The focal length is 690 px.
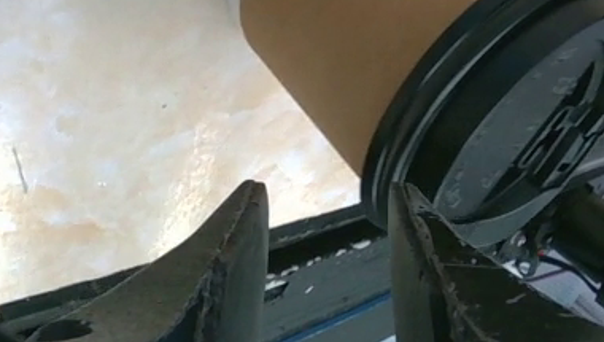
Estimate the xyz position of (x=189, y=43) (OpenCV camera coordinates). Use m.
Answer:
(-0.036, -0.042, 0.222)

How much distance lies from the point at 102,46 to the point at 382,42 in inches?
3.43

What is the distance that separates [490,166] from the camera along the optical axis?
6.70 inches

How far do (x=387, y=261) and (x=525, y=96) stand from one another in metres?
0.29

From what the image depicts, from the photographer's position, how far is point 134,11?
0.20m

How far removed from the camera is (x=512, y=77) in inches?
5.93

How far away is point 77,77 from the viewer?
0.666ft

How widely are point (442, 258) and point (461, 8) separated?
76mm

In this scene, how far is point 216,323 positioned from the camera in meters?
0.08

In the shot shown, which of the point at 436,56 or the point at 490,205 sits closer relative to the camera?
the point at 436,56

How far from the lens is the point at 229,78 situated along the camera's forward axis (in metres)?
0.24

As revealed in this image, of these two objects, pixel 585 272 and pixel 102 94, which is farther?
pixel 585 272

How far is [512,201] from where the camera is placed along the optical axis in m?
0.19

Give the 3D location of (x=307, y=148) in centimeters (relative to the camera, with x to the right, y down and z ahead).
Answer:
(0.3, -1.0, 30.5)

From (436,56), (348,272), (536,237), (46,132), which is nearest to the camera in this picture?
(436,56)

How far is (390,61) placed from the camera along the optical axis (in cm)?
16.1

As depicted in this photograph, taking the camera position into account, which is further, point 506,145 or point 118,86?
point 118,86

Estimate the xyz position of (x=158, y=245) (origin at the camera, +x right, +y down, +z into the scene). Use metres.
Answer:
(-0.057, 0.029, 0.281)

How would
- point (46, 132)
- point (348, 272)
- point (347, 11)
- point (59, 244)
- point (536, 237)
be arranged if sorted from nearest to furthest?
point (347, 11), point (46, 132), point (59, 244), point (348, 272), point (536, 237)

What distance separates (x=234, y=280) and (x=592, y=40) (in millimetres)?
109

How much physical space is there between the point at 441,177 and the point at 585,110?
0.06 meters

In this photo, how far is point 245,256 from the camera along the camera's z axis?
11.1cm

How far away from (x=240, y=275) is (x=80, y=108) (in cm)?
12.6
